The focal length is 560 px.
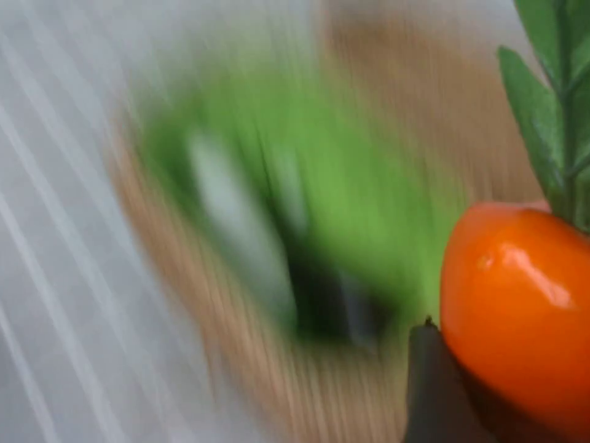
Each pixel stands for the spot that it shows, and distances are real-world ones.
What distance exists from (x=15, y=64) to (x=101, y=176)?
0.706 ft

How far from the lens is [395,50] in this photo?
53.0cm

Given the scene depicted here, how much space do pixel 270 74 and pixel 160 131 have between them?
0.102m

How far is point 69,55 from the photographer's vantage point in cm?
65.0

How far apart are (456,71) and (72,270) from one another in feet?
1.259

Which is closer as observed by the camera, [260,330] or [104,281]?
[260,330]

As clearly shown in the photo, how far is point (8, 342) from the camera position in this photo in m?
0.471

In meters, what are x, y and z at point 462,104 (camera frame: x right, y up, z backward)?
(0.145, 0.101, -0.481)

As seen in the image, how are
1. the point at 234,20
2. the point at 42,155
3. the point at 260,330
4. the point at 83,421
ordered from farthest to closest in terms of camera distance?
the point at 234,20
the point at 42,155
the point at 83,421
the point at 260,330

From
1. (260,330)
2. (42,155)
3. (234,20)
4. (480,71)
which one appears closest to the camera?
(260,330)

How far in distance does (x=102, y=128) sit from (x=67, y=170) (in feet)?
0.189

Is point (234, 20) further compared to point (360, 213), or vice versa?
point (234, 20)

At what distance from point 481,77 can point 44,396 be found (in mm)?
446

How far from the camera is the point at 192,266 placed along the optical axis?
0.360m

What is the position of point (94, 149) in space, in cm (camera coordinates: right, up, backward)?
(-20.1, 7.2, -56.9)

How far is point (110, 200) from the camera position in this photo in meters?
0.534

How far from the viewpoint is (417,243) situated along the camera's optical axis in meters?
0.418

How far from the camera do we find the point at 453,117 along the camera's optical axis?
0.476m

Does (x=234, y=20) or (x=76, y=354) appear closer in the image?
(x=76, y=354)

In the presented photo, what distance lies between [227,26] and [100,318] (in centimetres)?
35.8

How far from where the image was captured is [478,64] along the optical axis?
19.25 inches

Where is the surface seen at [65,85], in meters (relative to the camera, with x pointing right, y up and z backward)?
(-0.250, 0.149, -0.622)

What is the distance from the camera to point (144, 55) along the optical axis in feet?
2.076
